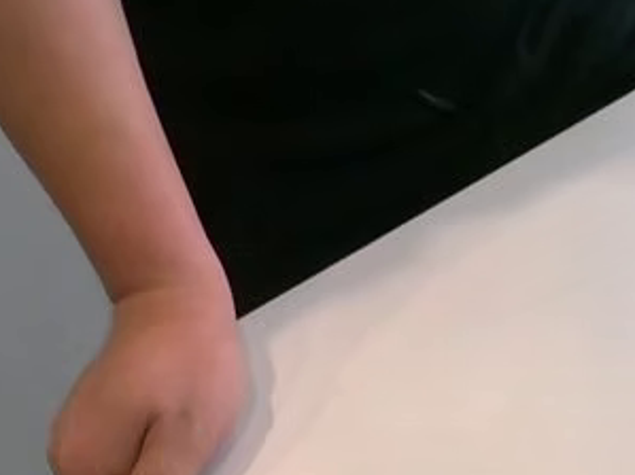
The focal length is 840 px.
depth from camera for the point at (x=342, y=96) 21.0 inches.
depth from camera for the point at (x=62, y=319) 50.8 inches.
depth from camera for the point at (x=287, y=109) 21.0 inches.
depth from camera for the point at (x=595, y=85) 23.4 inches.
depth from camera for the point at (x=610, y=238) 14.7 inches.
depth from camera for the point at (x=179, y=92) 21.1 inches.
